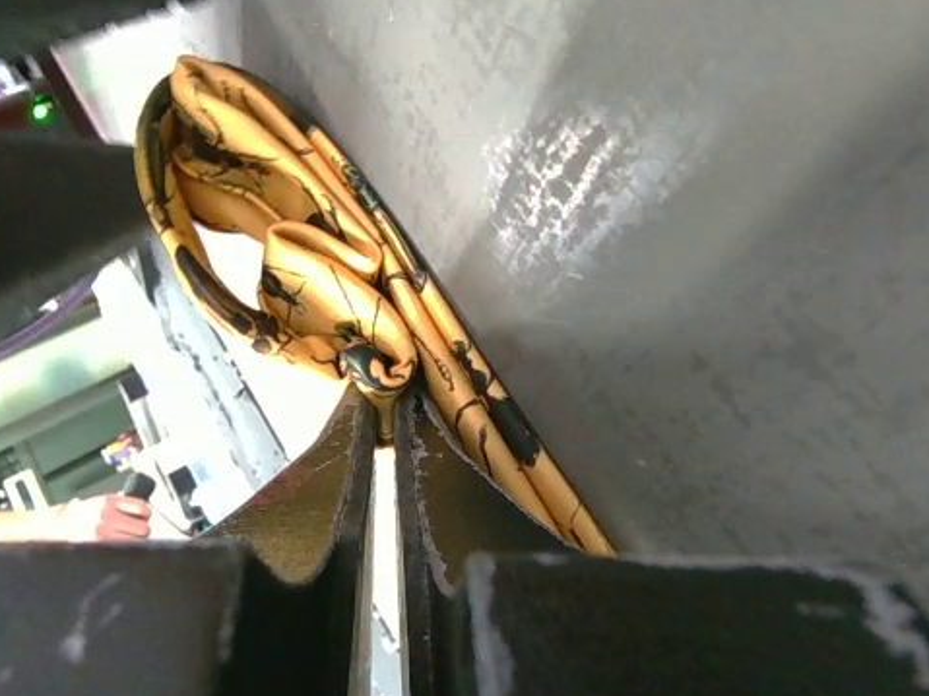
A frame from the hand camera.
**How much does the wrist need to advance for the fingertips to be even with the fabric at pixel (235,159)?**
About 2.7 cm.

